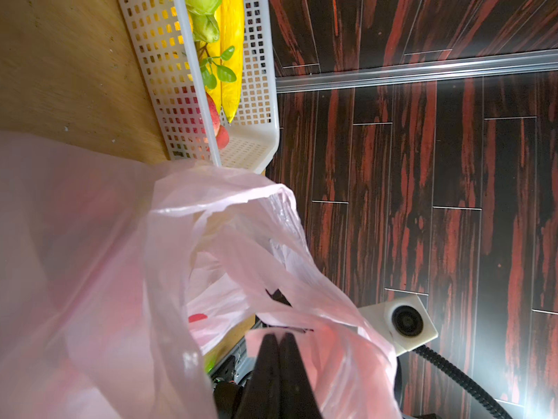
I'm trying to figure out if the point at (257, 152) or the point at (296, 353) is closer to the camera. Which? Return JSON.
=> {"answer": "point at (296, 353)"}
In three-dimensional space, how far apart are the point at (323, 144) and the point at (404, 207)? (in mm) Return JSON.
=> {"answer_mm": 295}
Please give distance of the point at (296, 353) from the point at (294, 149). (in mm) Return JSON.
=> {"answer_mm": 733}
